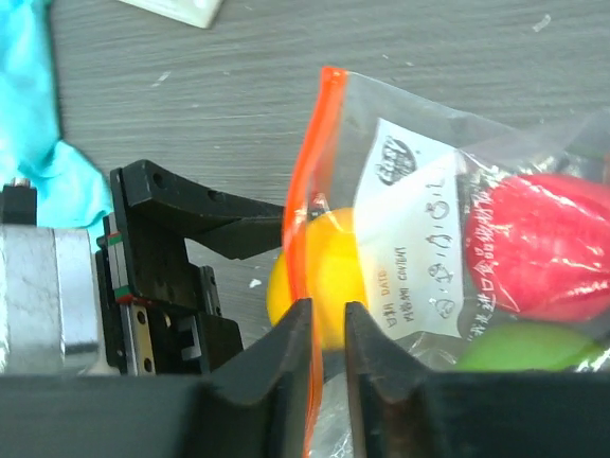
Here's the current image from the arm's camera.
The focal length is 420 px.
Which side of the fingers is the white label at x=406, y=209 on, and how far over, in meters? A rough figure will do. The left-right offset of the white label at x=406, y=209 with respect to the end effector is 0.04 m to the right.
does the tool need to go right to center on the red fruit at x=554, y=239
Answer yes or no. Yes
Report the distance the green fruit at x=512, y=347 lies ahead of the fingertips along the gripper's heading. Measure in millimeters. The forward distance from the fingertips along the tool axis to the green fruit at x=512, y=347 is 7 mm.
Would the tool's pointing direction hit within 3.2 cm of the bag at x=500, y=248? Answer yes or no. No
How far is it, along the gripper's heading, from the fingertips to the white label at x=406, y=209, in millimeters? The approach depth from the fingertips to the white label at x=406, y=209 is about 68 mm.
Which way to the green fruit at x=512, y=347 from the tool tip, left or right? The side of the gripper that the green fruit at x=512, y=347 is on is the right.
